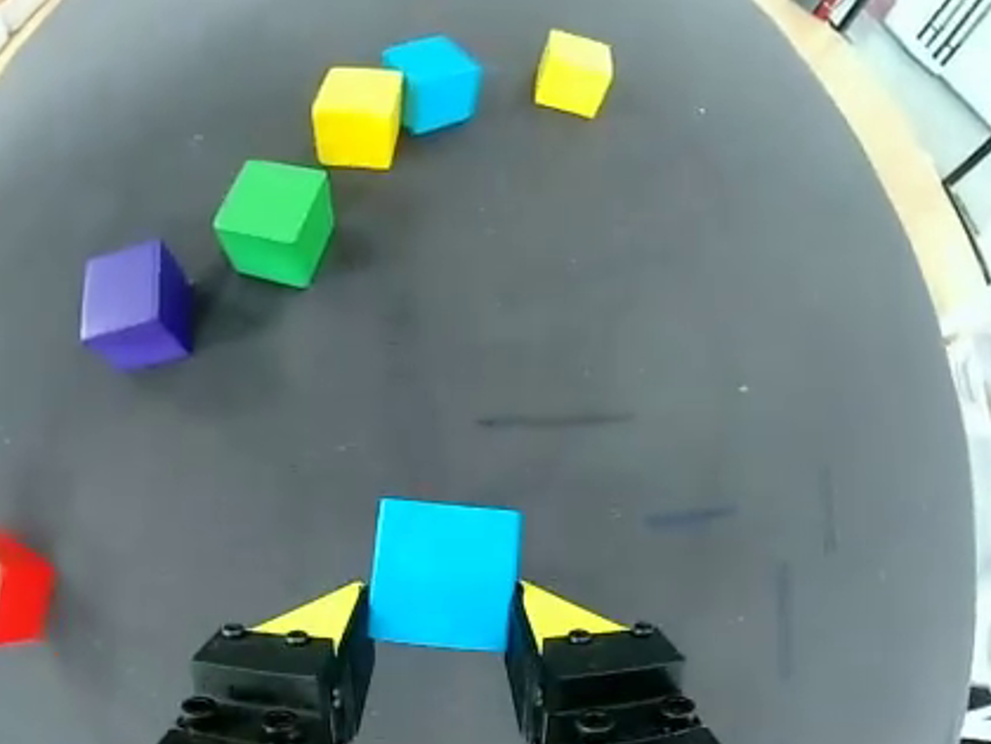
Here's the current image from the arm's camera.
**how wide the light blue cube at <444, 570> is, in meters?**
0.032 meters

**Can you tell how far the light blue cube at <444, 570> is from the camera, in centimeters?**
10.0 centimeters

